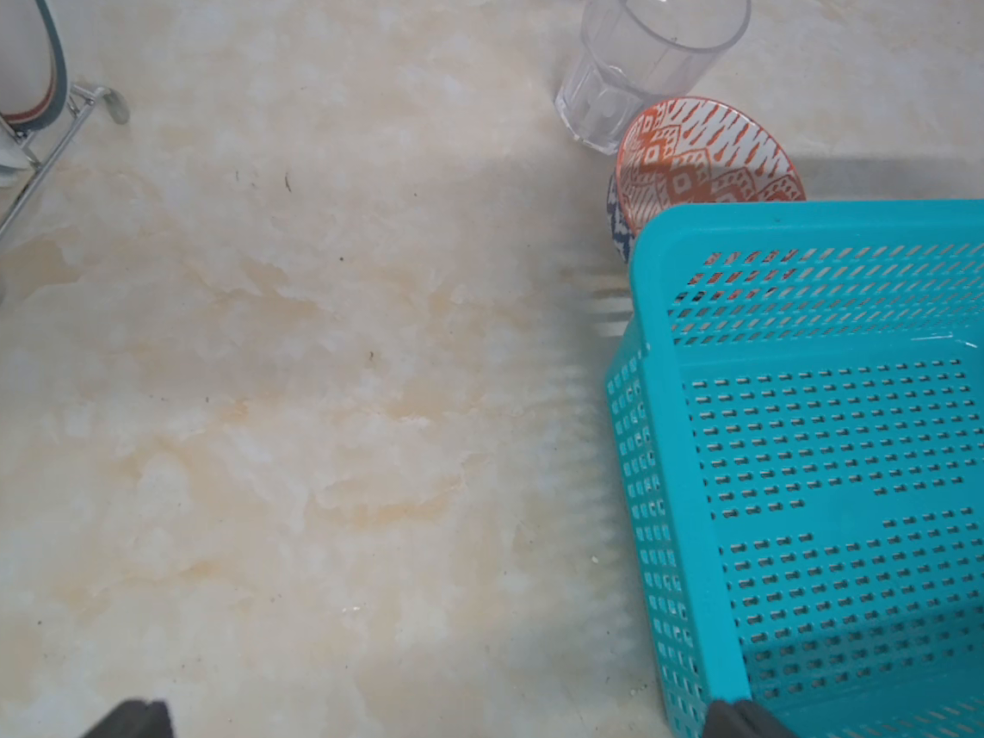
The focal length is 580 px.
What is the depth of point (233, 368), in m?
0.294
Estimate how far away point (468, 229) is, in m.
0.340
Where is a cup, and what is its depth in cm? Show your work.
Location: (644, 47)
Opposite edges: (584, 15), (714, 62)
Apparent span = √((714 - 584)² + (62 - 15)²) = 138 px
True span ≈ 7.1 cm
Distance from the camera = focal length · true span / apparent span = 580 · 7.1 / 138 = 29.8 cm
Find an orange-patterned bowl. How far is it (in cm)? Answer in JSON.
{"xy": [696, 151], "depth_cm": 33.6}
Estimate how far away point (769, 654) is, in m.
0.309
